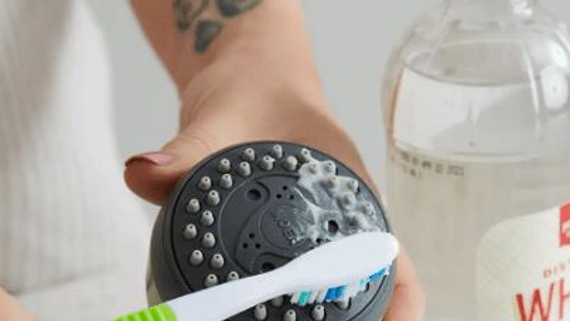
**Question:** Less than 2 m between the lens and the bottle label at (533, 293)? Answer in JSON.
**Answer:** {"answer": true}

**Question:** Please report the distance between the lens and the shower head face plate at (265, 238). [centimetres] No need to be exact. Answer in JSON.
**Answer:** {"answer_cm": 85}

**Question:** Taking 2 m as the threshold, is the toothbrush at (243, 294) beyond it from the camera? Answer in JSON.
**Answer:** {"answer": false}

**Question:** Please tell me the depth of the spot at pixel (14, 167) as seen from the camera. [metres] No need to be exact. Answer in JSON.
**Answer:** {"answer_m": 1.14}

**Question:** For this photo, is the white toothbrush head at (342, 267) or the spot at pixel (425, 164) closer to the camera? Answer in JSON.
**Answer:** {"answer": "white toothbrush head at (342, 267)"}

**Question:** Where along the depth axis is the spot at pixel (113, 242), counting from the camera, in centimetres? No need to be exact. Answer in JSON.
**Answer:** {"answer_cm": 117}

